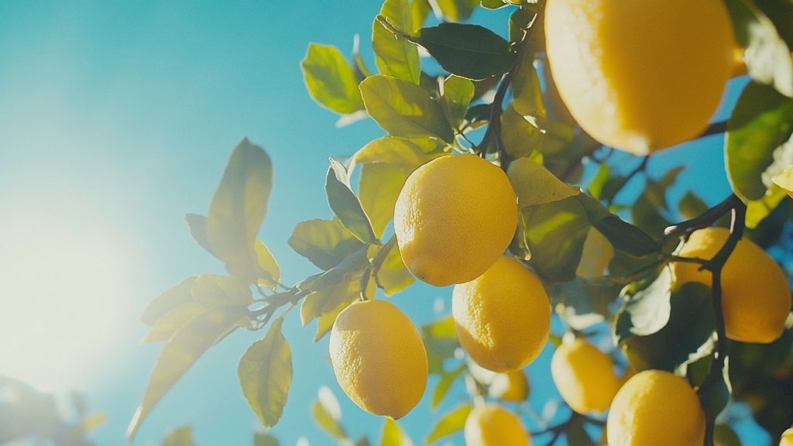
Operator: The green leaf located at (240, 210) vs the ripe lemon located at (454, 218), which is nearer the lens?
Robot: ripe lemon
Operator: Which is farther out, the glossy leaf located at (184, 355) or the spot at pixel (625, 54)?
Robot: glossy leaf located at (184, 355)
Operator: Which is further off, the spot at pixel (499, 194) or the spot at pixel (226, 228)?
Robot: spot at pixel (226, 228)
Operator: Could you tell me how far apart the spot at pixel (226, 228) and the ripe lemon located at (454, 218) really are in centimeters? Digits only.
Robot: 17.1
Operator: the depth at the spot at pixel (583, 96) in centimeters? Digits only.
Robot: 46.2
